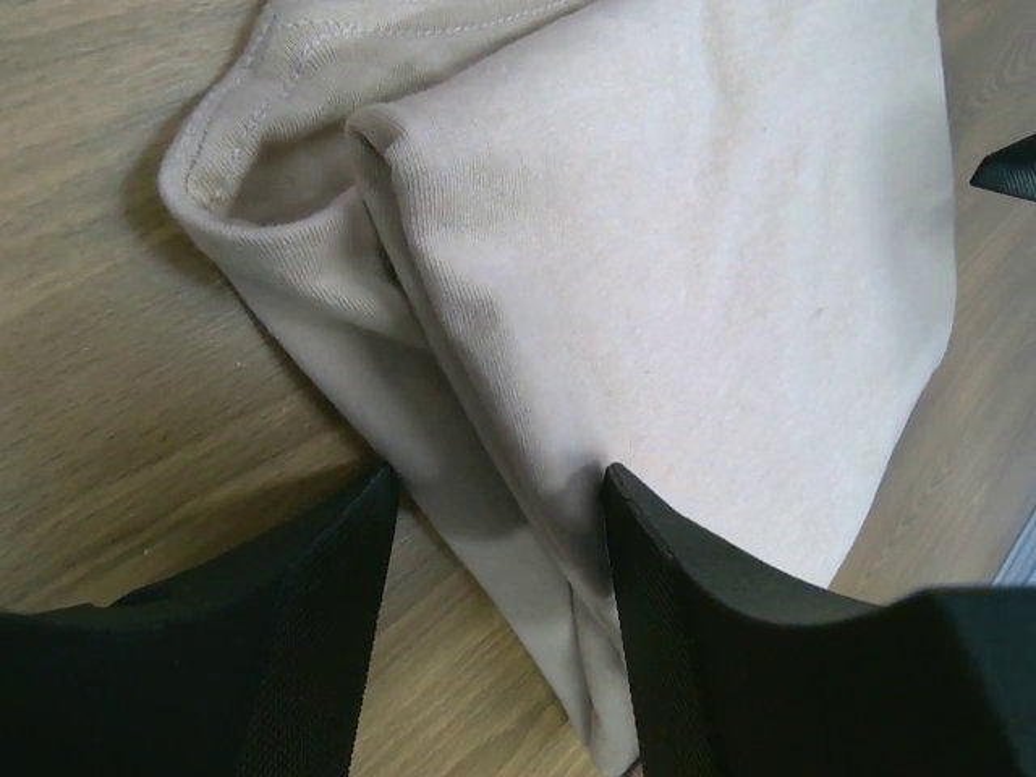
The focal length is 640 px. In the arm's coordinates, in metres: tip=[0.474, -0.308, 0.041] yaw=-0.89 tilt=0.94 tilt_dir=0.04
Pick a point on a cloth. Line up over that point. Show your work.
Cloth: at (559, 238)
Going straight down, the gripper lands at: (495, 476)
Error right in the picture: about 0.004 m
Error up in the picture: about 0.054 m
Picture right, in the arm's axes = (cos(yaw), sin(yaw)) = (cos(-0.89), sin(-0.89)) = (0.629, -0.777)
Picture up, in the arm's axes = (-sin(yaw), cos(yaw)) = (0.777, 0.629)
Move = error right * picture right + error up * picture up = 0.004 * (0.629, -0.777) + 0.054 * (0.777, 0.629) = (0.044, 0.031) m
Goal = tip + move = (0.474, -0.308) + (0.044, 0.031) = (0.518, -0.277) m
Length of the move = sqrt(0.044^2 + 0.031^2) = 0.054 m
Lined up before the move (within 0.02 m)? 0.054 >= 0.02, so no
